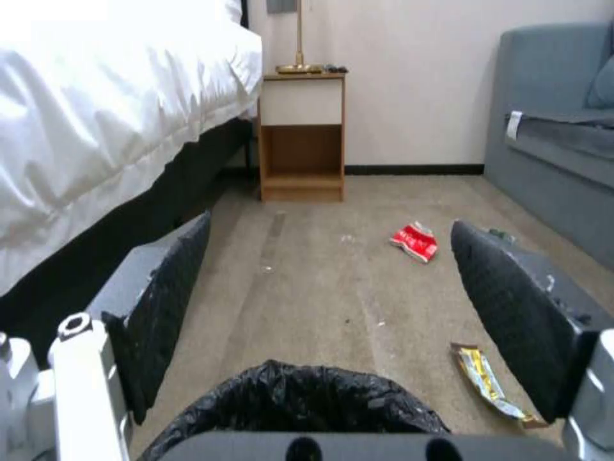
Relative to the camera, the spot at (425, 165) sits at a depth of 180 centimeters.
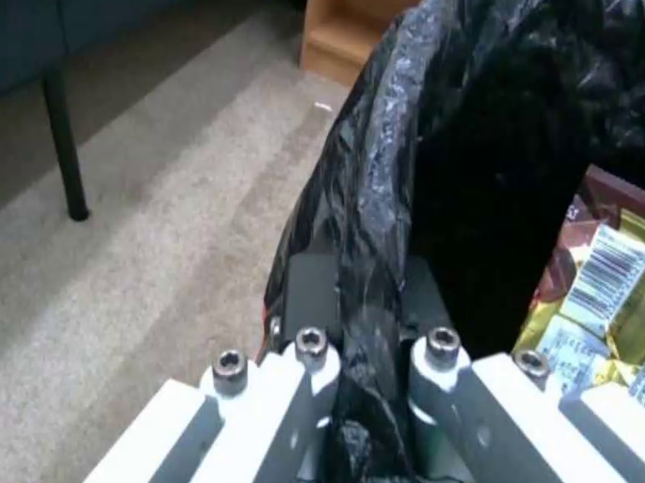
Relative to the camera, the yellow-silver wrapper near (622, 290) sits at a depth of 19 centimeters.
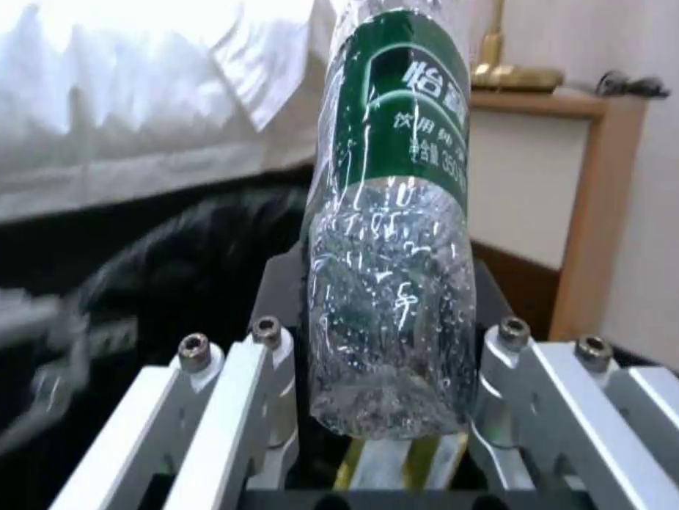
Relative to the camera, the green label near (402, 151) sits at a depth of 10 centimeters.
